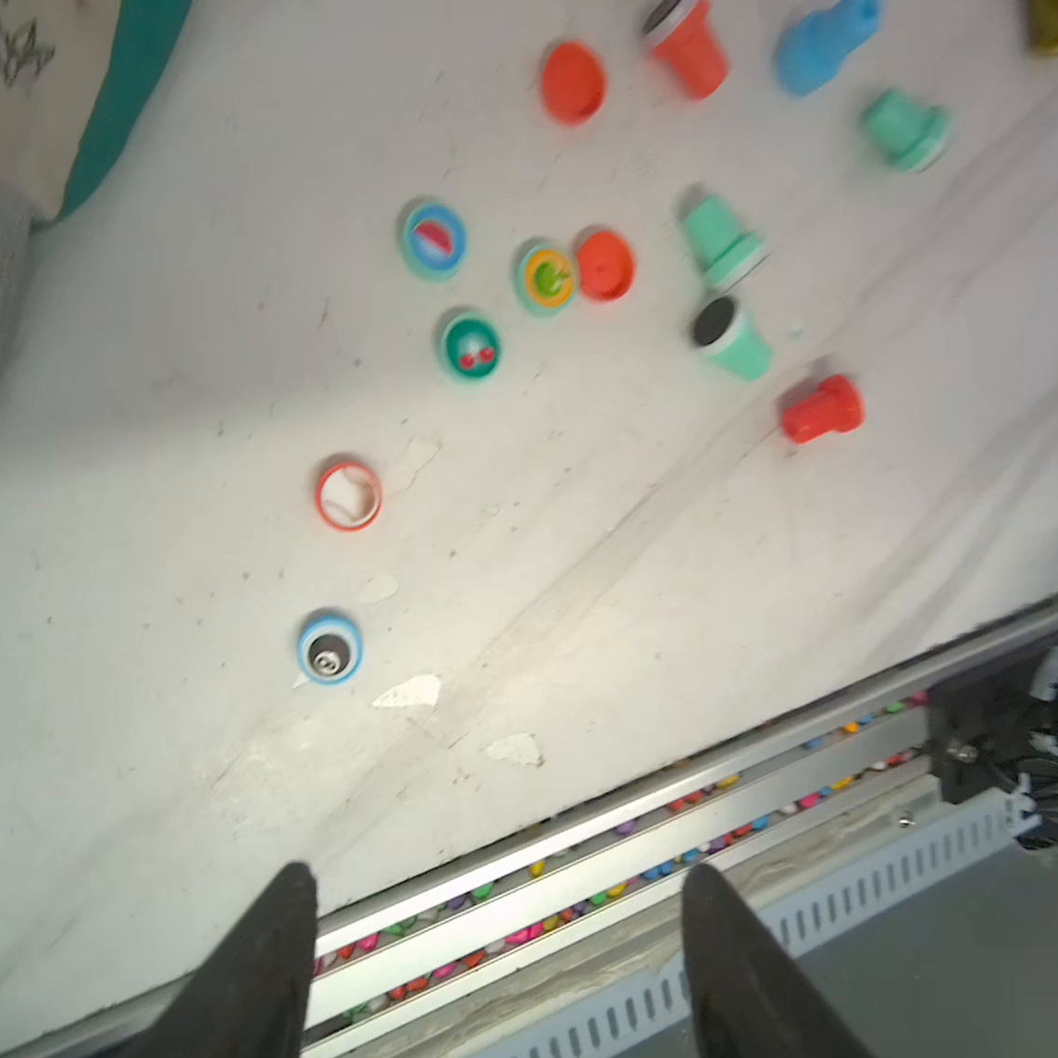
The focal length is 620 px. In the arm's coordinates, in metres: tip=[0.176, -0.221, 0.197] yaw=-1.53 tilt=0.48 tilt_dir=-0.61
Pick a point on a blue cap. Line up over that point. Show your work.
Blue cap: pixel (329, 646)
Where the gripper would land: (380, 635)
Error right in the picture: about -0.020 m
Error up in the picture: about -0.001 m
Picture right, in the arm's axes = (cos(yaw), sin(yaw)) = (cos(-1.53), sin(-1.53)) = (0.041, -0.999)
Picture up, in the arm's axes = (-sin(yaw), cos(yaw)) = (0.999, 0.041)
Move = error right * picture right + error up * picture up = -0.020 * (0.041, -0.999) + (-0.001) * (0.999, 0.041) = (-0.002, 0.020) m
Goal = tip + move = (0.176, -0.221) + (-0.002, 0.020) = (0.174, -0.201) m
Length of the move = sqrt((-0.002)^2 + 0.020^2) = 0.02010 m
Lined up already (within 0.02 m)? 0.02010 >= 0.02, so no
